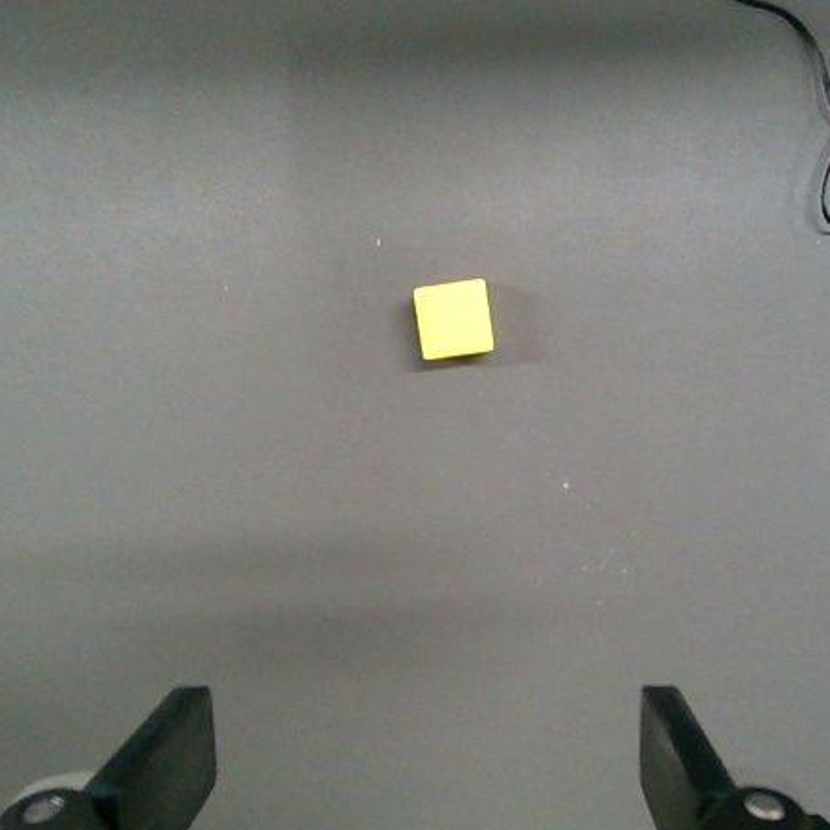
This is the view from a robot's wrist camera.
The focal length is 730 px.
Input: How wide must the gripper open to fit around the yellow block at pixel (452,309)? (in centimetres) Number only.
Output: 5.2
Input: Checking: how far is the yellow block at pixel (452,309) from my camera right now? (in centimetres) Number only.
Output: 52.6
